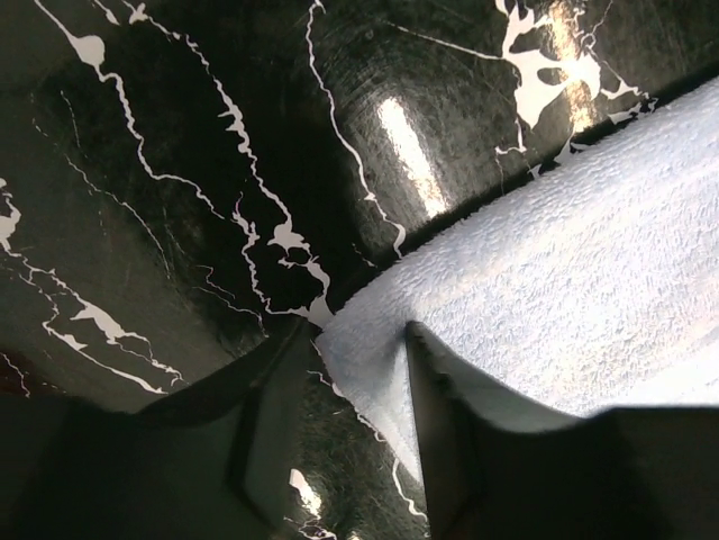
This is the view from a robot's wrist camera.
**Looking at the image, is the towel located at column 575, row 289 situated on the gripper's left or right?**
right

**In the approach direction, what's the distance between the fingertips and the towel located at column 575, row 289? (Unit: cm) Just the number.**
1.7

